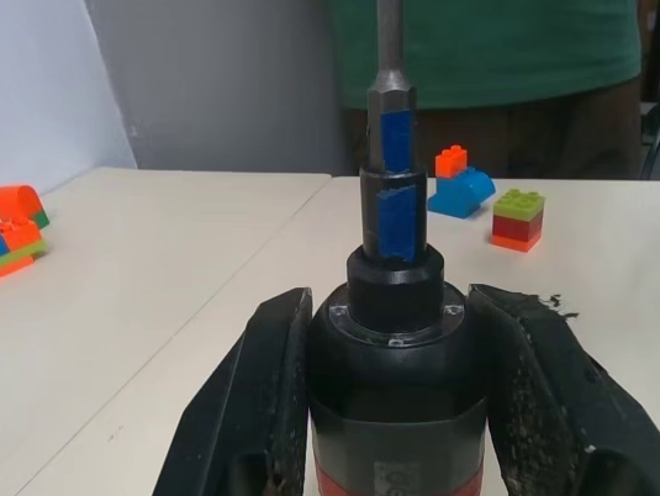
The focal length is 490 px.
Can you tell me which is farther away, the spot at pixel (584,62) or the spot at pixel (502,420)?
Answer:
the spot at pixel (584,62)
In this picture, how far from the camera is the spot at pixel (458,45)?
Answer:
approximately 55.1 cm
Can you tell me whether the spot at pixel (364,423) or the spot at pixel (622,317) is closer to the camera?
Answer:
the spot at pixel (364,423)
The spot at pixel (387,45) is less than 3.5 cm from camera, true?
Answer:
no
